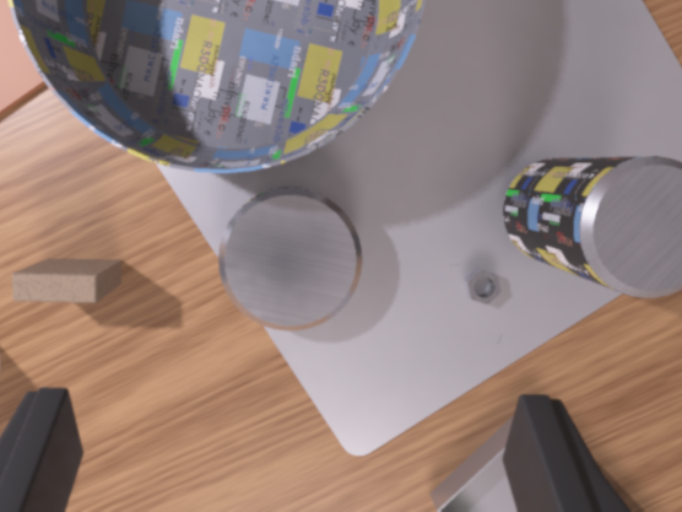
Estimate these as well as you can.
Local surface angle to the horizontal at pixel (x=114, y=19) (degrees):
0
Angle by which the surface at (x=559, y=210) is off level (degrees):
90
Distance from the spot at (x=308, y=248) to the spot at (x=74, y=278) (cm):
13.2
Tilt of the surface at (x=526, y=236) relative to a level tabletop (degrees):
90
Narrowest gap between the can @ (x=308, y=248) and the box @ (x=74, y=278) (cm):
6.4
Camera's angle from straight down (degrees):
9
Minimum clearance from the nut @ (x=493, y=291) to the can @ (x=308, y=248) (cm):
6.9
